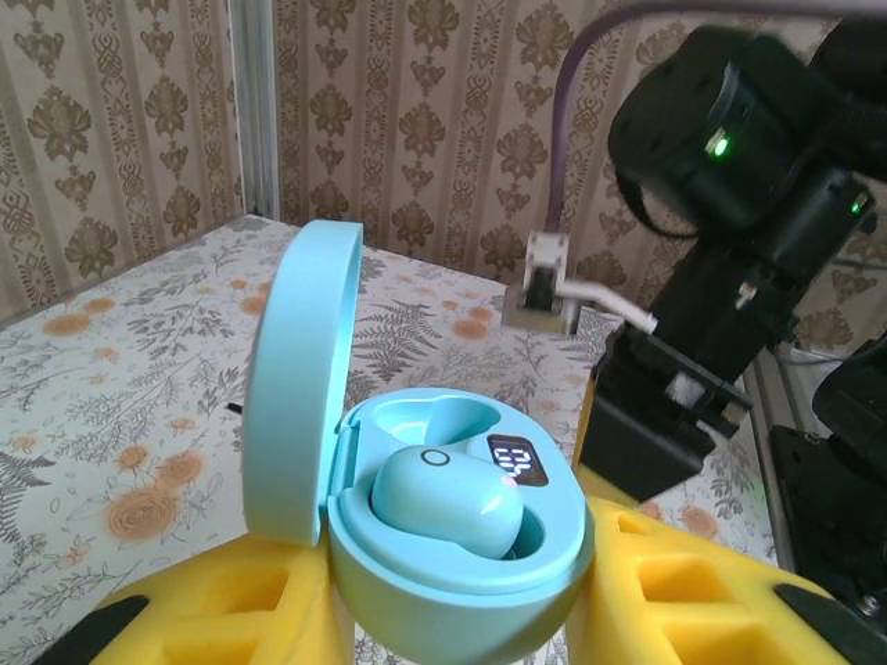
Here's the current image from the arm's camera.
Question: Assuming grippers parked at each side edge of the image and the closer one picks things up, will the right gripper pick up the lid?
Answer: no

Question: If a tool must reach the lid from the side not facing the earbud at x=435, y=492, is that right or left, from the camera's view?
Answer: left

